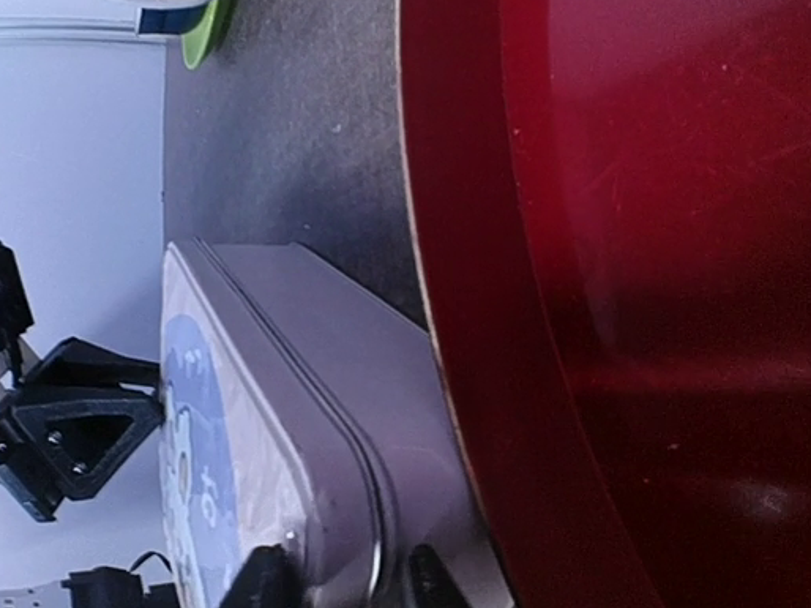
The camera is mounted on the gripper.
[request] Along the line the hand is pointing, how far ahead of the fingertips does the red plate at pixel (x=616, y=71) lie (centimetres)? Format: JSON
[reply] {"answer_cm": 3.3}
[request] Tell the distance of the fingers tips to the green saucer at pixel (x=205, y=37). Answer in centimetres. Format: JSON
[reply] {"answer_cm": 37.1}
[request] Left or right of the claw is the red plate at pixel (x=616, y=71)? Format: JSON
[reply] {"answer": "right"}
